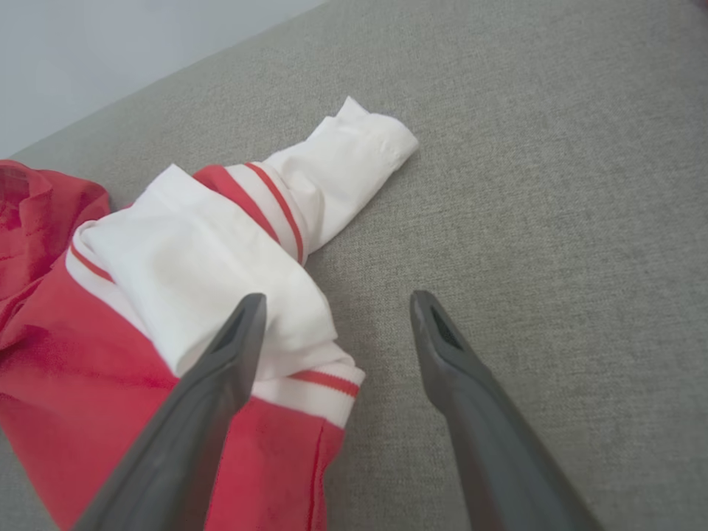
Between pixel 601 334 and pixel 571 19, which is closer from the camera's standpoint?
pixel 601 334

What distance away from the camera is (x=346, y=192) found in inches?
6.26

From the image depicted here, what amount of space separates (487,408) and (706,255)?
0.108 meters

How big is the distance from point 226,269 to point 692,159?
176 mm

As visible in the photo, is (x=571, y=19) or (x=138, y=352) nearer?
(x=138, y=352)

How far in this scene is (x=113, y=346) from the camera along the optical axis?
15.2 cm

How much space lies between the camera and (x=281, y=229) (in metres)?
0.146

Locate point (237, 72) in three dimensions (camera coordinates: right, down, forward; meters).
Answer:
(-0.092, -0.152, 0.290)

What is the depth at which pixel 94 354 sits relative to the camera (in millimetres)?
158

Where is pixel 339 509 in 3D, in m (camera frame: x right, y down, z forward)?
(-0.005, 0.087, 0.120)

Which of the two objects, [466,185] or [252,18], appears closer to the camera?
[466,185]

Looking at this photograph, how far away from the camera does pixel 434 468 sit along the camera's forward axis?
11.6 centimetres

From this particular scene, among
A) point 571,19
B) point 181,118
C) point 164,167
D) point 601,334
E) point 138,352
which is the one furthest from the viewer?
point 181,118

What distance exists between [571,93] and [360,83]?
4.41 inches

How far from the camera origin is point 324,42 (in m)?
0.262

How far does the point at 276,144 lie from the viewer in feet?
0.707

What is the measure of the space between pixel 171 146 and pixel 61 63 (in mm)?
409

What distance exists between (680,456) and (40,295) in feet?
0.824

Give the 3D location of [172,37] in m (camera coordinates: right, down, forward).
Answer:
(-0.235, -0.296, 0.472)

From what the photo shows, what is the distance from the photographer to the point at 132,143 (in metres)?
0.290

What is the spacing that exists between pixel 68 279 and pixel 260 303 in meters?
0.111

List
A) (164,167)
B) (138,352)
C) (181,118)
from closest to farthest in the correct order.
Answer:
(138,352), (164,167), (181,118)

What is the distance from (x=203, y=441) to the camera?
6.5cm
